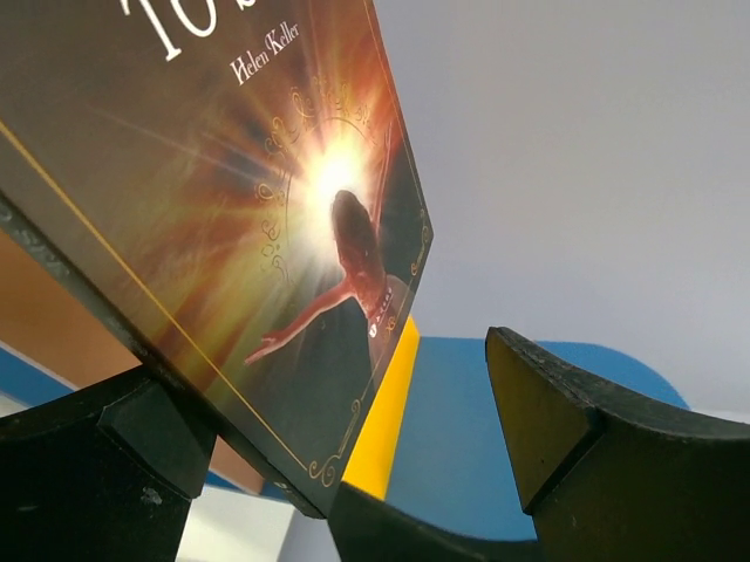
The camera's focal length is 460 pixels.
**lateral delta fingertips to the book near (209,176)
Answer in a sentence.**
My estimate is 0.031 m left.

